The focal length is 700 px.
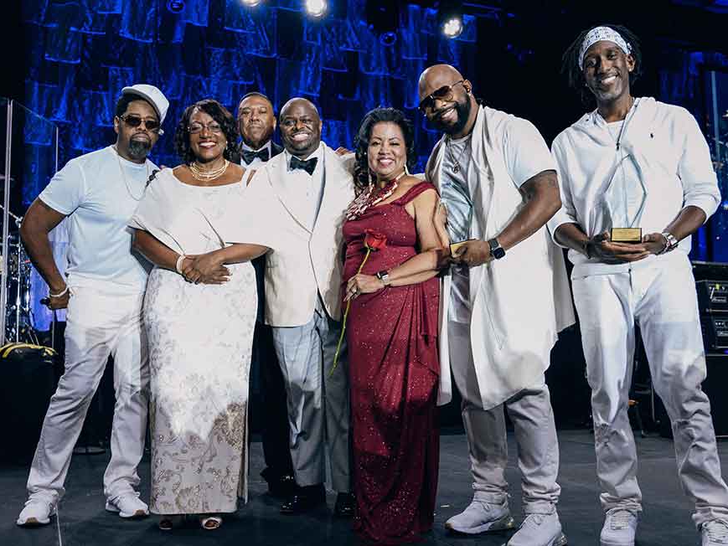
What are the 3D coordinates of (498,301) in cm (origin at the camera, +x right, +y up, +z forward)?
(48, -10, 254)

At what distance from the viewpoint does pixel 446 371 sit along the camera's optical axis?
264 cm

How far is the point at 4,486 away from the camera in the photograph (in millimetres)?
3798

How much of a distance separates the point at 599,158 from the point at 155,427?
1980 millimetres

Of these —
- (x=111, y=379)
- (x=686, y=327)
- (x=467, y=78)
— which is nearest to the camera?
(x=686, y=327)

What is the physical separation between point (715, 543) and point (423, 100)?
1.83 m

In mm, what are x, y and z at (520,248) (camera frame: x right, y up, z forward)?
(578, 91, 2598)

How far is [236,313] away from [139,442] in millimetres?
784

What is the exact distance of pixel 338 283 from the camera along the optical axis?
2996 millimetres

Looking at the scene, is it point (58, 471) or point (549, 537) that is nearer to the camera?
point (549, 537)

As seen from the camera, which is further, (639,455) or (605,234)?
(639,455)

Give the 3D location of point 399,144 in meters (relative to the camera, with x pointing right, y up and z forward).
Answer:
(0.14, 0.51, 2.80)

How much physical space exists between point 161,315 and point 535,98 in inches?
229

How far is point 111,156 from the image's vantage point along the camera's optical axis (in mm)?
3158

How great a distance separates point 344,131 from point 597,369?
5367 millimetres

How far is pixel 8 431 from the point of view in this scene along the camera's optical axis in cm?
460

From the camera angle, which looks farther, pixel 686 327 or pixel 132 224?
pixel 132 224

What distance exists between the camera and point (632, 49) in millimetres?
2661

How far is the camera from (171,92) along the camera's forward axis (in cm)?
684

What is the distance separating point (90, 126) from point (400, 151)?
479 cm

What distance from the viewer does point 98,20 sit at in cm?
677

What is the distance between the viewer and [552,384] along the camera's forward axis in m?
6.65

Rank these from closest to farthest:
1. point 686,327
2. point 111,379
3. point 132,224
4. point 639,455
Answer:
1. point 686,327
2. point 132,224
3. point 639,455
4. point 111,379
